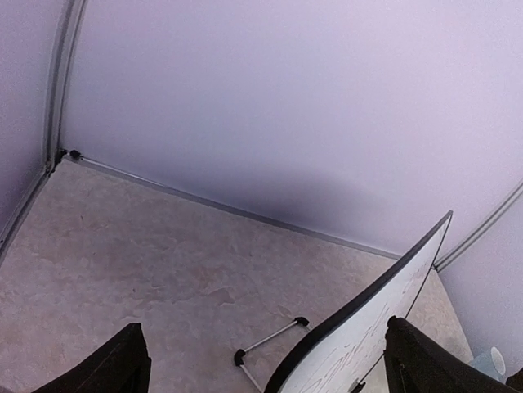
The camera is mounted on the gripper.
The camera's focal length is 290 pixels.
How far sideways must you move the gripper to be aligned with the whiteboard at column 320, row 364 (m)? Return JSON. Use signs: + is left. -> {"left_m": -0.029}
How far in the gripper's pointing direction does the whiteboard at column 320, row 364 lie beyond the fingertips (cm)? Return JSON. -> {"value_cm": 1.6}
